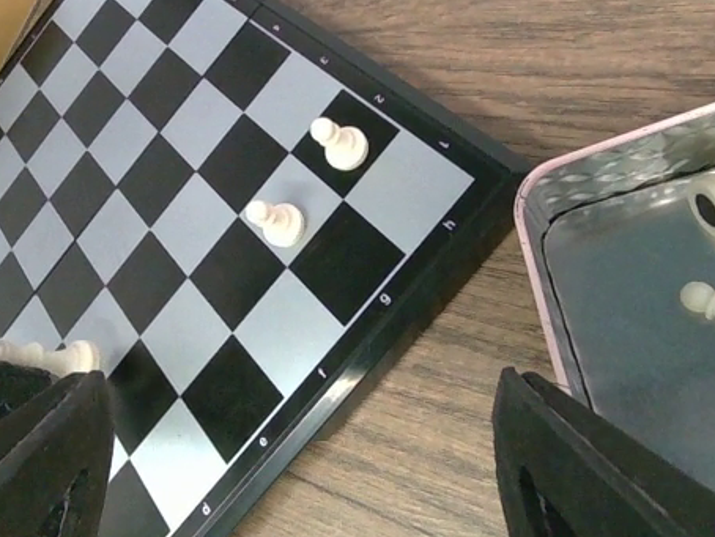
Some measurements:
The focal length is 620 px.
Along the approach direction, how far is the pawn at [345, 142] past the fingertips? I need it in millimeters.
About 128 millimeters
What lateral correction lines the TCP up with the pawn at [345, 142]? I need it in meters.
Right by 0.015 meters
